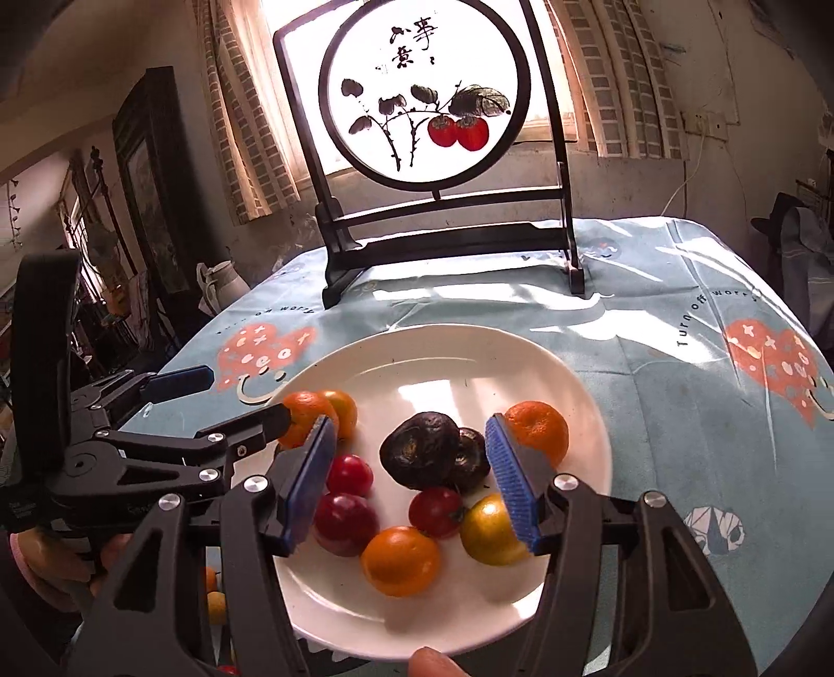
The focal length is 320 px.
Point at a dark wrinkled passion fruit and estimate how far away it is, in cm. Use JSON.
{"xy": [418, 454], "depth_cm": 15.8}
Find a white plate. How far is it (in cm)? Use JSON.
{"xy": [464, 372], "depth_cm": 26.4}
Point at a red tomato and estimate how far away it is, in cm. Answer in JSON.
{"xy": [436, 511], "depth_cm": 14.9}
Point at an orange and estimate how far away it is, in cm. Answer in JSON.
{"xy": [401, 563], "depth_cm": 12.3}
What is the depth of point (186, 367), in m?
0.389
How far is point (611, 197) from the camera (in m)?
0.799
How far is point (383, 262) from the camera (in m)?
0.471
